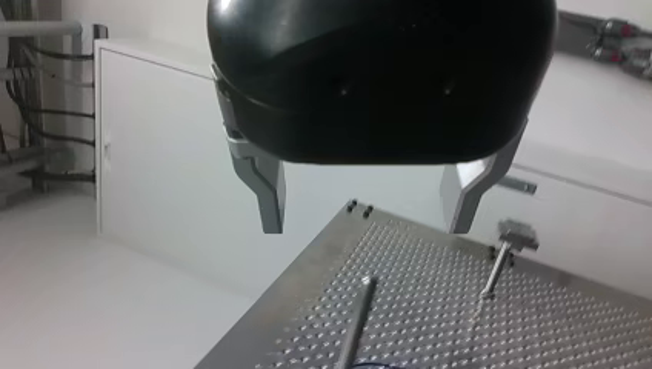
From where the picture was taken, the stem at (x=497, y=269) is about 622 millimetres away.
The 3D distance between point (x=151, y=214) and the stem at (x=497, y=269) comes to 1309 millimetres.
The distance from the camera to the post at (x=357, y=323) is 333 millimetres.
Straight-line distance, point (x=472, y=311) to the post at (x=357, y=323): 313 millimetres.
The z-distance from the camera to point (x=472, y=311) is 595 millimetres.
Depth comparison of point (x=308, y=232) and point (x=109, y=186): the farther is point (x=109, y=186).
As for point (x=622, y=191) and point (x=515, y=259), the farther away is point (x=622, y=191).
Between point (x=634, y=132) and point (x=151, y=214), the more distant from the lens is point (x=151, y=214).
